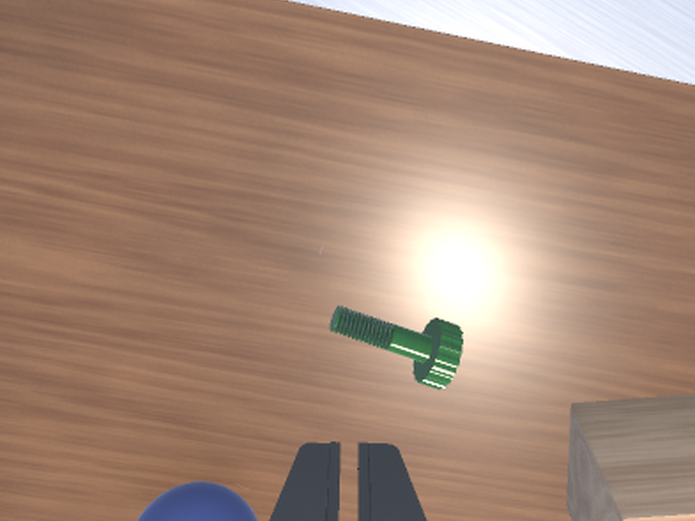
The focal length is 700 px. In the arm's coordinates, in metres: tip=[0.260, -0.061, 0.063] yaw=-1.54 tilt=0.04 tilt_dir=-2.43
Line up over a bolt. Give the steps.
Bolt: pixel (425, 348)
Where the gripper would land: (344, 235)
Offset right in the picture ~ 0.023 m
Offset up in the picture ~ -0.030 m
Picture right, in the arm's axes = (cos(yaw), sin(yaw)) = (cos(-1.54), sin(-1.54)) = (0.031, -1.000)
Picture up, in the arm's axes = (-sin(yaw), cos(yaw)) = (1.000, 0.031)
Move = offset right * picture right + offset up * picture up = 0.023 * (0.031, -1.000) + (-0.030) * (1.000, 0.031) = (-0.029, -0.024) m
Target = tip + move = (0.260, -0.061) + (-0.029, -0.024) = (0.231, -0.085) m
Length of the move = sqrt((-0.029)**2 + (-0.024)**2) = 0.038 m
Lined up to begin with (within 0.02 m)? 0.038 >= 0.02, so no
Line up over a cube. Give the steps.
Cube: pixel (672, 497)
Where the gripper would land: (344, 235)
Offset right in the picture ~ 0.087 m
Offset up in the picture ~ -0.059 m
Picture right, in the arm's axes = (cos(yaw), sin(yaw)) = (cos(-1.54), sin(-1.54)) = (0.031, -1.000)
Picture up, in the arm's axes = (-sin(yaw), cos(yaw)) = (1.000, 0.031)
Move = offset right * picture right + offset up * picture up = 0.087 * (0.031, -1.000) + (-0.059) * (1.000, 0.031) = (-0.056, -0.089) m
Target = tip + move = (0.260, -0.061) + (-0.056, -0.089) = (0.204, -0.150) m
Length of the move = sqrt((-0.056)**2 + (-0.089)**2) = 0.105 m
Lined up to begin with (within 0.02 m)? 0.105 >= 0.02, so no
